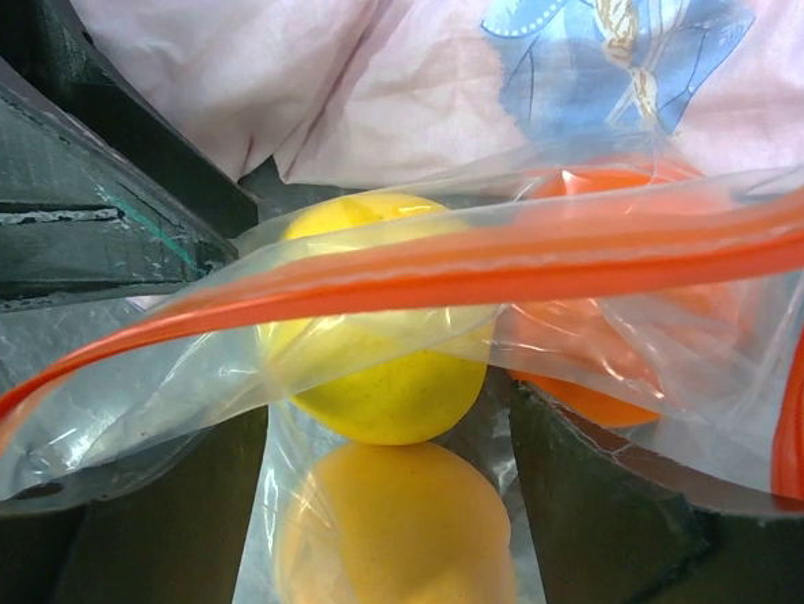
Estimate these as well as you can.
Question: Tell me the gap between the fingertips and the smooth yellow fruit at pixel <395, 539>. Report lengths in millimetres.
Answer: 41

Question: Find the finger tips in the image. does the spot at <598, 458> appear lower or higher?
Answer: lower

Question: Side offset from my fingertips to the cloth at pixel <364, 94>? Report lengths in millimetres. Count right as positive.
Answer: -9

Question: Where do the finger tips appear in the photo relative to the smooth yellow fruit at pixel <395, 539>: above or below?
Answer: above

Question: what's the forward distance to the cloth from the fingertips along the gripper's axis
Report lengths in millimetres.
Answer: 126

